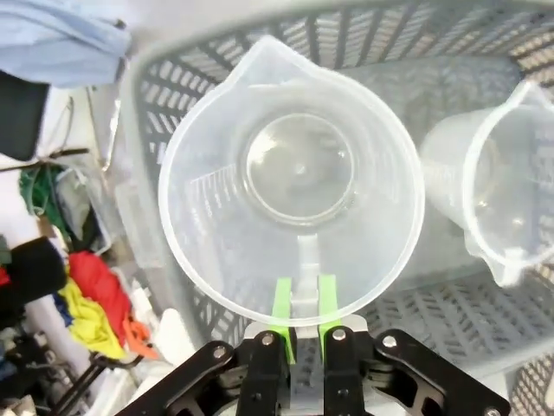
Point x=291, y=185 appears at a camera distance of 21.2 centimetres.
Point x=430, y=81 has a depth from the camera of 22.5 centimetres.
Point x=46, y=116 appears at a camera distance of 123.3 centimetres.
